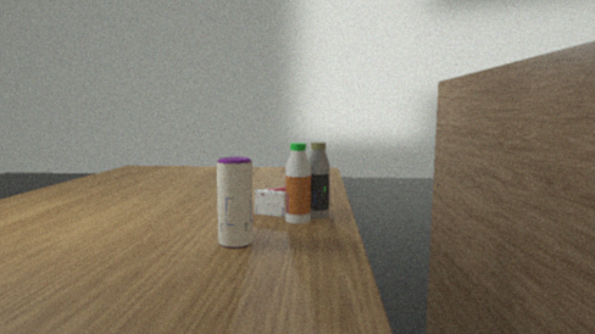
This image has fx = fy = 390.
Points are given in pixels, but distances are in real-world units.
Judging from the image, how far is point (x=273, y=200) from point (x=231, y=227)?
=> Approx. 199 millimeters.
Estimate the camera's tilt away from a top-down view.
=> Approx. 82°.
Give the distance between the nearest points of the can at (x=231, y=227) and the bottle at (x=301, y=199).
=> Approx. 120 millimeters.
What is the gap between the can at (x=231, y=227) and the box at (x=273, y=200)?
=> Approx. 146 millimeters.
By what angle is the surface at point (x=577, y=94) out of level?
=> Approx. 90°.
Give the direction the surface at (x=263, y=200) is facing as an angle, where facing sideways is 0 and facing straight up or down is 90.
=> Approx. 0°.
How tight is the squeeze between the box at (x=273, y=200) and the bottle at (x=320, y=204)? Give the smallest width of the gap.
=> Approx. 40 millimeters.
